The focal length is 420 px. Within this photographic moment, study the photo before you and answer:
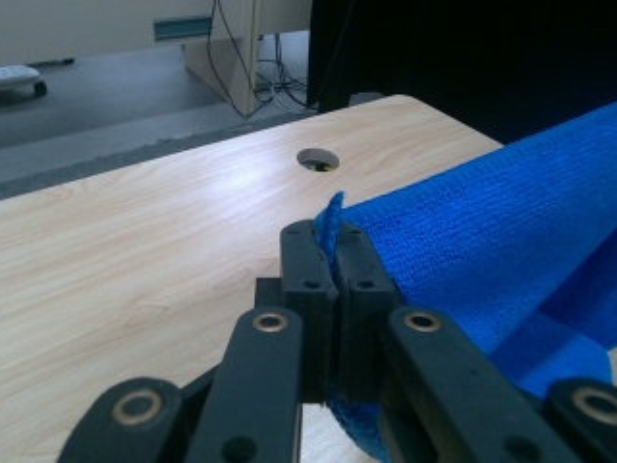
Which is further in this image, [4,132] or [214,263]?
[4,132]

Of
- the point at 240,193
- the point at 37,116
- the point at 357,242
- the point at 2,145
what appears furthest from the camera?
the point at 37,116

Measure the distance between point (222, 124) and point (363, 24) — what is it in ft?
2.109

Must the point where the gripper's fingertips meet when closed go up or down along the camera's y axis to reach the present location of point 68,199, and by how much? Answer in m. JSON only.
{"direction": "up", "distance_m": 0.037}

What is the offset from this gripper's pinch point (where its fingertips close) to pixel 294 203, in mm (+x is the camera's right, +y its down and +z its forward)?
(-16, -35, 303)

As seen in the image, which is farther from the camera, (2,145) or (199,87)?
(199,87)

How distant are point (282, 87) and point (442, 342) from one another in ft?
6.624

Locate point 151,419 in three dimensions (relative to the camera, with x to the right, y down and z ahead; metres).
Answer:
(-0.020, 0.024, 0.052)

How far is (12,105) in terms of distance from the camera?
60.62 inches

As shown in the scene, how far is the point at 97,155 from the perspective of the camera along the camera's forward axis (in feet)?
4.557

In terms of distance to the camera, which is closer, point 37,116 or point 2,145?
point 2,145

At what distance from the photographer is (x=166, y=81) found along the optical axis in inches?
74.12

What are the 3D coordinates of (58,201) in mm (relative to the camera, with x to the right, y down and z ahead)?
(-230, -28, 367)

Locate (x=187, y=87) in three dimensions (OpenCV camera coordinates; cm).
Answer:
(-55.2, -65.6, 187.0)

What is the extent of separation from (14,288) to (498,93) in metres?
1.313

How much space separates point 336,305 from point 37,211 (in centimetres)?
36.9

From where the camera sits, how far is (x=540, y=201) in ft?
0.526

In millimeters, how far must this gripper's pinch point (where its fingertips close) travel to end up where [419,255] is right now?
41

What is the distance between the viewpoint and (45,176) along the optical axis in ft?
4.144

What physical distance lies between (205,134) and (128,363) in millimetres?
1433

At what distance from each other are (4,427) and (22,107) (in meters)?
1.730

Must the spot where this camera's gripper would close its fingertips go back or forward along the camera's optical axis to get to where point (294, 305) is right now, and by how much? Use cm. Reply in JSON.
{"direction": "back", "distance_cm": 3.5}

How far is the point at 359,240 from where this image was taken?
0.105 metres

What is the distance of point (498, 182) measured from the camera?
0.156 m

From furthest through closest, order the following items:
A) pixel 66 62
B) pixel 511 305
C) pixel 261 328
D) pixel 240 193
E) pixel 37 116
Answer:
pixel 66 62, pixel 37 116, pixel 240 193, pixel 511 305, pixel 261 328

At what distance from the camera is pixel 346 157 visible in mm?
495

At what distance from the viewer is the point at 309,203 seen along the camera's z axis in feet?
1.380
